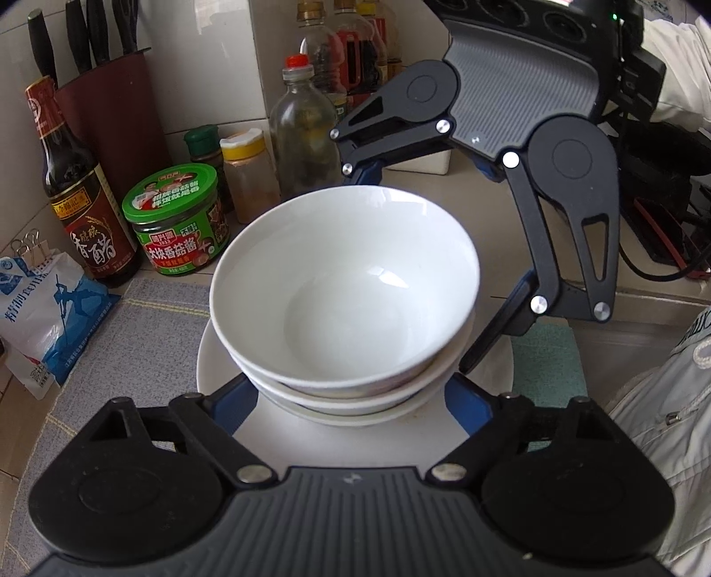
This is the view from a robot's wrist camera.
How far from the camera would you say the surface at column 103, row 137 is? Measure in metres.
0.244 metres.
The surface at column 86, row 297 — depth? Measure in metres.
0.244 metres.
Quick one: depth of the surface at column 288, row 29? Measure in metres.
0.289 metres.
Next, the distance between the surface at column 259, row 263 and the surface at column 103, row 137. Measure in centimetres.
28.6 centimetres.
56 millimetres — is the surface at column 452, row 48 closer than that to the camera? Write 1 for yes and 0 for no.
0
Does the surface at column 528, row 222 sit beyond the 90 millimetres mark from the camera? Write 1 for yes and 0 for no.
1
